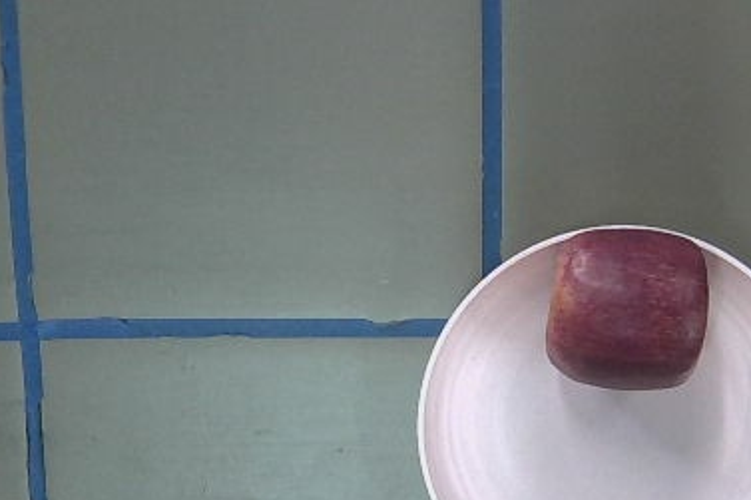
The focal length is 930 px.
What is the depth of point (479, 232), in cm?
46.5
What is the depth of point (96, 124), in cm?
46.1
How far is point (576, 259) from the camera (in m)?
0.398
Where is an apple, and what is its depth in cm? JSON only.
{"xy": [630, 289], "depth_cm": 38.9}
